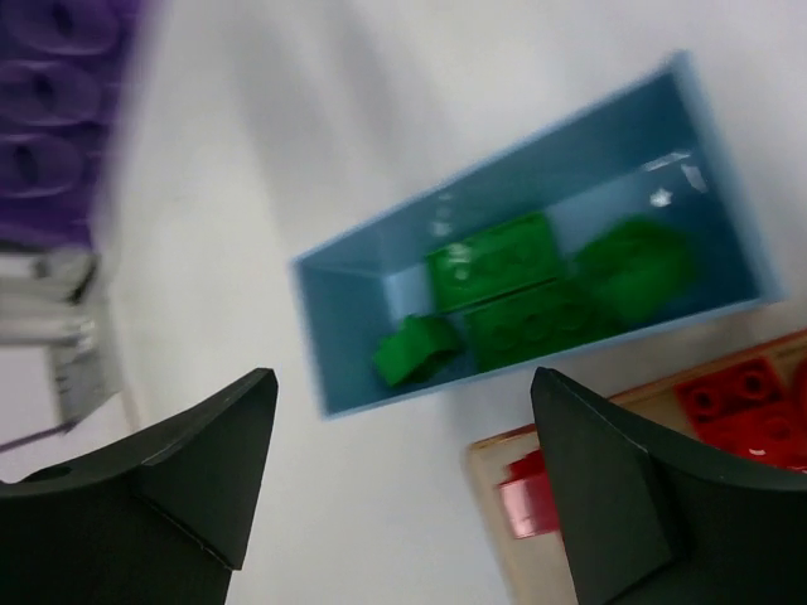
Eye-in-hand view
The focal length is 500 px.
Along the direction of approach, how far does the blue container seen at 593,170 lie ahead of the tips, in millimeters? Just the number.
86
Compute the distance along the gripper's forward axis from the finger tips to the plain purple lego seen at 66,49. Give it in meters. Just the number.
0.03
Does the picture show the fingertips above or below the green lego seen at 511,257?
Below
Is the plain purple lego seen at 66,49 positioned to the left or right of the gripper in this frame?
left
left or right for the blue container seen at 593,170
right
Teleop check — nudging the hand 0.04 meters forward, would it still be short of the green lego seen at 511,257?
Yes
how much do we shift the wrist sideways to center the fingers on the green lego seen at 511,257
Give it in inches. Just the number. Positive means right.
2
